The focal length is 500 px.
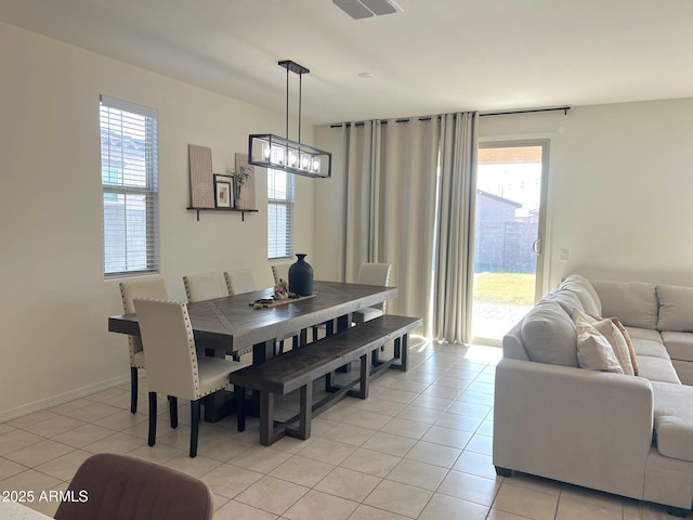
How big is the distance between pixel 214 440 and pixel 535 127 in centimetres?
456

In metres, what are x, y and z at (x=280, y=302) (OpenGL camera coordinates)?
(-0.52, -0.34, -3.97)

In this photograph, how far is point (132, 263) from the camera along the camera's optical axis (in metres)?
4.39

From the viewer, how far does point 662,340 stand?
430cm

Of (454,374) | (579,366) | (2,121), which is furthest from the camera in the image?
(454,374)

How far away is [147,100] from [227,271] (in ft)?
5.63

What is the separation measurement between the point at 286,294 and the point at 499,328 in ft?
9.65

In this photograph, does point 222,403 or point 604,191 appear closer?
point 222,403

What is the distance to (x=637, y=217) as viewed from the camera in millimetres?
5156

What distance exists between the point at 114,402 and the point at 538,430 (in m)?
3.07

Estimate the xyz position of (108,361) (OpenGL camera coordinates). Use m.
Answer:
(-1.99, -0.85, -4.21)

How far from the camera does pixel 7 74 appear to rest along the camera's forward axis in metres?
3.40

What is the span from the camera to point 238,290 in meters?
4.71

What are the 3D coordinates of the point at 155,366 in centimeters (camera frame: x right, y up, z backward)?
(-116, -64, -303)

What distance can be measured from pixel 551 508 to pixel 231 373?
6.41 feet

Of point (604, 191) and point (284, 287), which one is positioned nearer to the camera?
point (284, 287)

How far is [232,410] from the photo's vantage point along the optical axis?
371 cm

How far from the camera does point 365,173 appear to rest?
20.8 feet

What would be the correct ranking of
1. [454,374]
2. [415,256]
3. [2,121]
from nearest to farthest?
[2,121], [454,374], [415,256]

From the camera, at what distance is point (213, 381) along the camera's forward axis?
3053mm

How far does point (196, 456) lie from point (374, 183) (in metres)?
4.11

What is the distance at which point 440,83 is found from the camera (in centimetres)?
457

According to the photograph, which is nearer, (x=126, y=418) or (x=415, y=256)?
(x=126, y=418)
